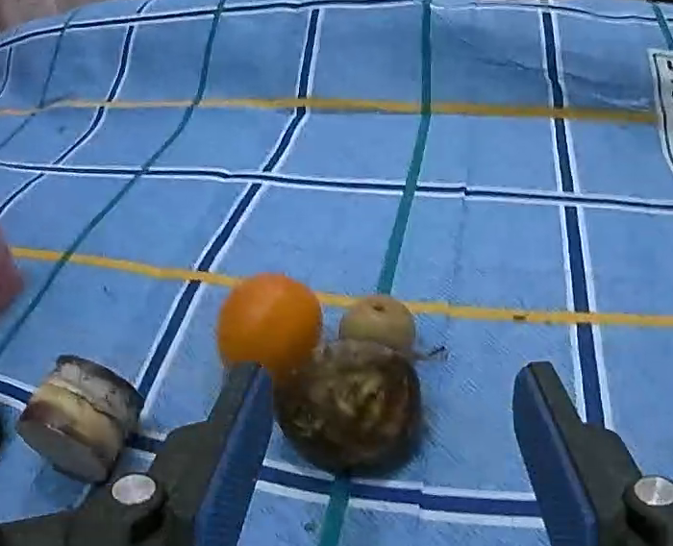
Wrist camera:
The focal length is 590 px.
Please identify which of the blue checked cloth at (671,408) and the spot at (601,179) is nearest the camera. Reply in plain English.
Out of the blue checked cloth at (671,408) and the spot at (601,179), closest to the camera is the blue checked cloth at (671,408).
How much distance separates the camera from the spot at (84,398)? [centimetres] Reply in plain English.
Looking through the camera, the spot at (84,398) is about 16.6 cm away.
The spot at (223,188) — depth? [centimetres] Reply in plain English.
The camera is separated from the spot at (223,188) by 29.9 cm.
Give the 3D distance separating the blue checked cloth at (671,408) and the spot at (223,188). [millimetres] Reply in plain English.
Between the blue checked cloth at (671,408) and the spot at (223,188), the distance is 230 mm.
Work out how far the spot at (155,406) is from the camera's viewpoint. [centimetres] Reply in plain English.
The depth of the spot at (155,406) is 19.5 cm.
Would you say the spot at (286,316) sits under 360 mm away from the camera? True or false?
true
